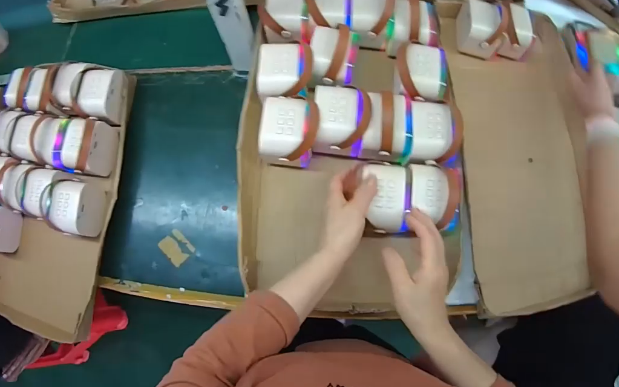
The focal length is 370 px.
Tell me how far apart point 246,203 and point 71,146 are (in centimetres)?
31.3

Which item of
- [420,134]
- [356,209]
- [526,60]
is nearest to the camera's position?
[356,209]

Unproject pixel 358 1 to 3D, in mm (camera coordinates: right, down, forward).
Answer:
(86, -307, 540)

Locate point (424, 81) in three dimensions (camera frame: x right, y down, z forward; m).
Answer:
(0.171, -0.160, 0.508)

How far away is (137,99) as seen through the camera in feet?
2.047

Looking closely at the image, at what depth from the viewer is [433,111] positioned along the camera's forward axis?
0.504 m

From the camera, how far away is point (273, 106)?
499 mm

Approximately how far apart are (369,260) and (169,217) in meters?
0.329

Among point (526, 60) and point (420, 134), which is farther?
point (526, 60)

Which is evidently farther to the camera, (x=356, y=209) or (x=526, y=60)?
(x=526, y=60)

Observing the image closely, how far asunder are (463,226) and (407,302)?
0.203m

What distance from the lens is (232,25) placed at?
498 mm

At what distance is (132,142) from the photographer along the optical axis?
61.8cm

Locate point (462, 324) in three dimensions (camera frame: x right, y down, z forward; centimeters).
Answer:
(30.2, 25.6, 65.0)

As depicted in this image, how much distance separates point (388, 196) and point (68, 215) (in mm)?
483

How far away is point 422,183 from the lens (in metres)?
0.482

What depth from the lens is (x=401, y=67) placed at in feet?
1.661

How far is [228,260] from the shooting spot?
0.580m

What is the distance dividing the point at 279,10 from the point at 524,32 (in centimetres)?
43.1

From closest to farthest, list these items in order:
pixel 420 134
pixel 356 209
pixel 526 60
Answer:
pixel 356 209 → pixel 420 134 → pixel 526 60

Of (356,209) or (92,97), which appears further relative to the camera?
(92,97)

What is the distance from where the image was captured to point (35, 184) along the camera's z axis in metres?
0.514

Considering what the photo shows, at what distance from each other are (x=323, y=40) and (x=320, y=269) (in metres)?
0.328
